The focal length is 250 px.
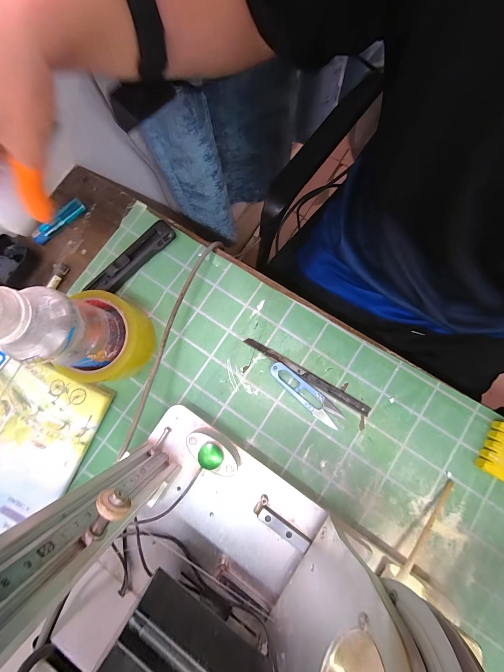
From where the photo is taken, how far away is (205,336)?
1.023 feet

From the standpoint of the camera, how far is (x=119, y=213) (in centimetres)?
34.3

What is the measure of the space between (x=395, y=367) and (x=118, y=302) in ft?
1.075

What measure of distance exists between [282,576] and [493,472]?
0.249 metres

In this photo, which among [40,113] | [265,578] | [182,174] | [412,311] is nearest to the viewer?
[40,113]

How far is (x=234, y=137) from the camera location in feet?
1.771

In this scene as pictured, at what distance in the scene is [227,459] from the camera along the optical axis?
24.6cm

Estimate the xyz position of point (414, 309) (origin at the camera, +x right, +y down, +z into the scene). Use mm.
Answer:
(232, -38, 356)

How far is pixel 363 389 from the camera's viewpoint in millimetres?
296

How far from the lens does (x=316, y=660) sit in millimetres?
163

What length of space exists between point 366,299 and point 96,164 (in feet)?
1.557

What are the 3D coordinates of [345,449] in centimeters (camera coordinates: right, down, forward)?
(10.8, 13.0, 28.6)

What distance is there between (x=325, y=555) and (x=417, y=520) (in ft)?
0.427

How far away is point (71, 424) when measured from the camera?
0.286 meters

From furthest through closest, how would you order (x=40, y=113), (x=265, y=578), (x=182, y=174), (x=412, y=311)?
(x=182, y=174)
(x=412, y=311)
(x=265, y=578)
(x=40, y=113)

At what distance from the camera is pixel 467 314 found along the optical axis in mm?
335

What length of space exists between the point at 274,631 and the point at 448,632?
157 millimetres

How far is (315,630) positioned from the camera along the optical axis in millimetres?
179

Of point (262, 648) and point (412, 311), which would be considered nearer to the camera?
point (262, 648)

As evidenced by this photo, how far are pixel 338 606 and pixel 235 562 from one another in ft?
0.393

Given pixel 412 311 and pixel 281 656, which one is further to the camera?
pixel 412 311

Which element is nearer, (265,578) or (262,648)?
(262,648)

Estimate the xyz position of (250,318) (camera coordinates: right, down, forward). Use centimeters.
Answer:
(-0.2, -2.2, 31.1)
